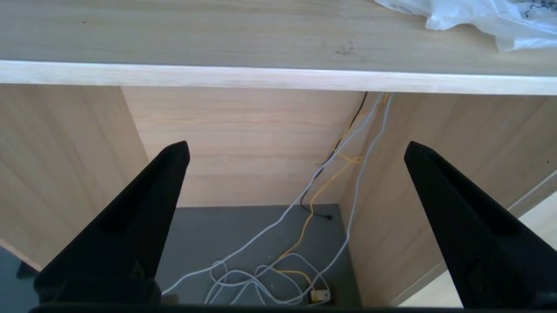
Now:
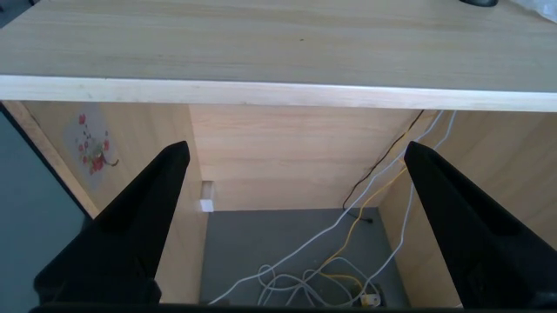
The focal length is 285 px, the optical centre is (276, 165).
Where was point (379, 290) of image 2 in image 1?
[331, 286]
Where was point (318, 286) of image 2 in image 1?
[268, 281]
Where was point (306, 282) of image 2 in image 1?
[257, 277]
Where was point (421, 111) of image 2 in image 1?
[362, 104]
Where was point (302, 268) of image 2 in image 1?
[255, 264]
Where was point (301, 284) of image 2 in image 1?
[252, 280]
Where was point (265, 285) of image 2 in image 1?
[216, 280]
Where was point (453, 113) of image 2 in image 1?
[389, 107]
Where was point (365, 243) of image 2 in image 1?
[322, 239]
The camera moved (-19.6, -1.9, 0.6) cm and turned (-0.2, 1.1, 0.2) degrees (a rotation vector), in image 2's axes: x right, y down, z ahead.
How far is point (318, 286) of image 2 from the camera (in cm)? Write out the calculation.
Match in image 1: (268, 281)
Lens distortion: small
Corrected for the turn = (268, 281) rotated by (0.2, -1.1, -0.2) degrees = (263, 280)
Shift in x = 263 − 318 = -55 px
Pixels from centre = 263 − 276 = -13 px
Depth = (focal length × move right − pixels from centre × move ahead) / shift = (285 × (-19.6) − (-13) × 0.6) / (-55) = (-5586 − (-7.8)) / (-55) = -5578.2 / (-55) = 101.4 cm
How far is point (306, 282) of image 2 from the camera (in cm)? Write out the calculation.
Match in image 1: (257, 277)
Lens distortion: small
Corrected for the turn = (257, 277) rotated by (0.2, -1.1, -0.2) degrees = (252, 276)
Shift in x = 252 − 306 = -54 px
Pixels from centre = 252 − 276 = -24 px
Depth = (focal length × move right − pixels from centre × move ahead) / shift = (285 × (-19.6) − (-24) × 0.6) / (-54) = (-5586 − (-14.4)) / (-54) = -5571.6 / (-54) = 103.2 cm
